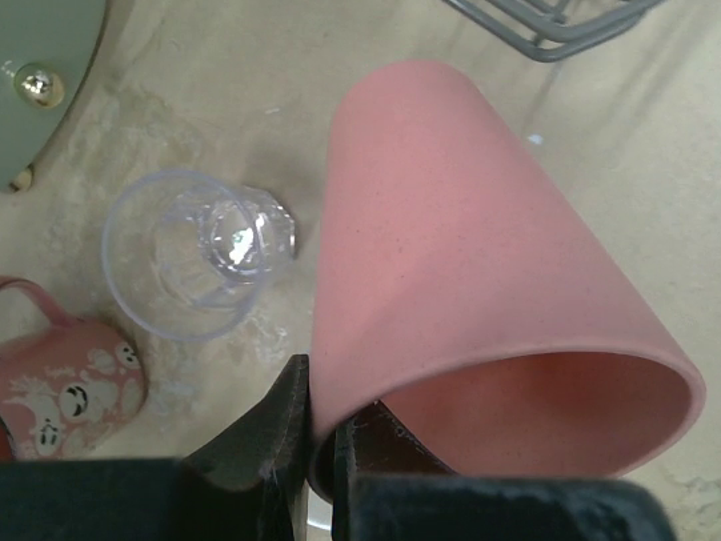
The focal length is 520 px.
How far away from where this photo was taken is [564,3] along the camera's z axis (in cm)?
28.0

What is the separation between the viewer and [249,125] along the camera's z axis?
0.323m

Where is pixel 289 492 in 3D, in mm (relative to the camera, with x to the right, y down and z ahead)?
(-9, 28, 65)

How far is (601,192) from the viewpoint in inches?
11.72

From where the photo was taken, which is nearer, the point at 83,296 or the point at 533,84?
the point at 533,84

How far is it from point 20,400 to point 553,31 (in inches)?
11.76

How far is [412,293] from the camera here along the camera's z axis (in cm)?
10.4

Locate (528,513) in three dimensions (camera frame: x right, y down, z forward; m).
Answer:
(0.010, 0.015, 0.031)

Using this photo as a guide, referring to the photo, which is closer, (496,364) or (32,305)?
(496,364)

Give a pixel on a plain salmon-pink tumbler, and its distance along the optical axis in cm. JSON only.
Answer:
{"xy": [485, 275], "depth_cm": 10.2}

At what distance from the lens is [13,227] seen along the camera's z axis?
0.361 m

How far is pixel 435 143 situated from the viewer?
0.461ft

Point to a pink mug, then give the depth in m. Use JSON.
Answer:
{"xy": [59, 388], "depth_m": 0.284}

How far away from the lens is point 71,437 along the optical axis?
0.935ft

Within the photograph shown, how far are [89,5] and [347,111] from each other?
204mm

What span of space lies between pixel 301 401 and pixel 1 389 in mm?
228

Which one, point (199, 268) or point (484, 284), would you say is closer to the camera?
point (484, 284)

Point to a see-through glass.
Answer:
(185, 255)

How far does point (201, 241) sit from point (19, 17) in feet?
0.494

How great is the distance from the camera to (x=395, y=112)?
0.158 metres
